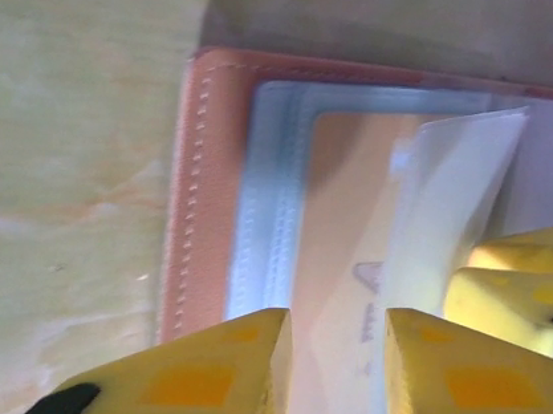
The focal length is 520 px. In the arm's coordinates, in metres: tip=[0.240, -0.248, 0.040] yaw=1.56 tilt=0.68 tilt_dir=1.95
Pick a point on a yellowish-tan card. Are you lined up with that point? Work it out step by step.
Yellowish-tan card: at (338, 206)
Spot straight below the gripper: (286, 262)
Error right in the picture: about 0.012 m
Error up in the picture: about 0.010 m
Picture right, in the arm's axes = (cos(yaw), sin(yaw)) = (cos(1.56), sin(1.56)) = (0.011, 1.000)
Picture up, in the arm's axes = (-sin(yaw), cos(yaw)) = (-1.000, 0.011)
Move = error right * picture right + error up * picture up = 0.012 * (0.011, 1.000) + 0.010 * (-1.000, 0.011) = (-0.010, 0.012) m
Target = tip + move = (0.240, -0.248) + (-0.010, 0.012) = (0.230, -0.236) m
Length of the move = sqrt((-0.010)^2 + 0.012^2) = 0.016 m
Lined up (within 0.02 m)? 0.016 < 0.02, so yes
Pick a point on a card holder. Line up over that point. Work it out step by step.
Card holder: at (188, 206)
Spot straight below the gripper: (286, 262)
Error right in the picture: about -0.018 m
Error up in the picture: about 0.015 m
Picture right, in the arm's axes = (cos(yaw), sin(yaw)) = (cos(1.56), sin(1.56)) = (0.011, 1.000)
Picture up, in the arm's axes = (-sin(yaw), cos(yaw)) = (-1.000, 0.011)
Move = error right * picture right + error up * picture up = -0.018 * (0.011, 1.000) + 0.015 * (-1.000, 0.011) = (-0.015, -0.018) m
Target = tip + move = (0.240, -0.248) + (-0.015, -0.018) = (0.225, -0.266) m
Length of the move = sqrt((-0.015)^2 + (-0.018)^2) = 0.023 m
Lined up to begin with (within 0.02 m)? 0.023 >= 0.02, so no
